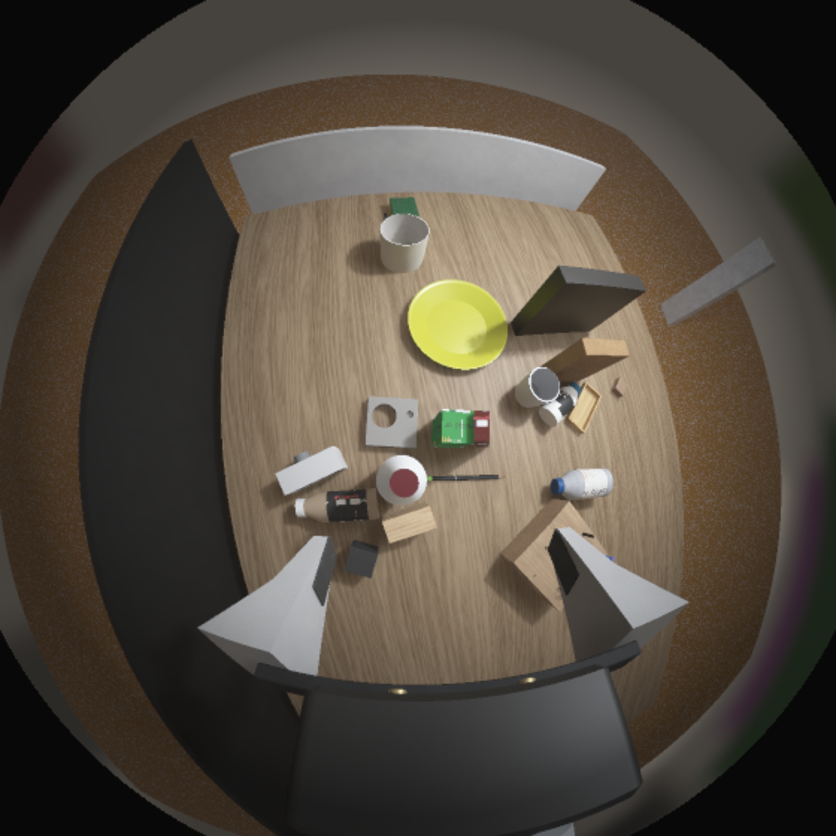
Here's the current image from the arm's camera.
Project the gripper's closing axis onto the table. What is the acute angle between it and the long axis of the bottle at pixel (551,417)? 38 deg.
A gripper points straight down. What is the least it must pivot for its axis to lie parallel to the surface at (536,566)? 90 deg.
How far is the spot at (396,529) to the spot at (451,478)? 12.9 centimeters.
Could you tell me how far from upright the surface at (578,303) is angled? 0 deg.
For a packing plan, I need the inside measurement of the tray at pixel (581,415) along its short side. 4.2 centimeters.
